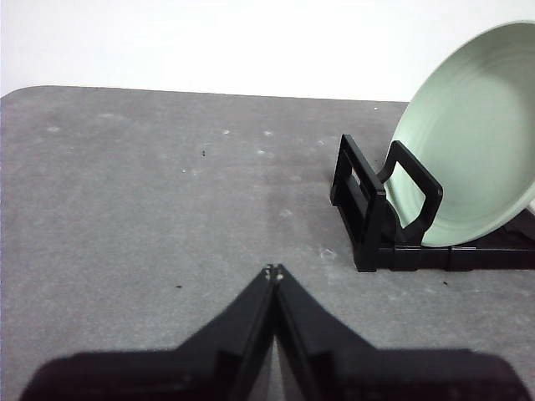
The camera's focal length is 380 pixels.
The green plate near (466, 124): offset from the fingertips, in the hand frame (centimetres)? Reply in plain English. -> The move is 17.8 centimeters right, 1.4 centimeters up and 23.9 centimeters forward.
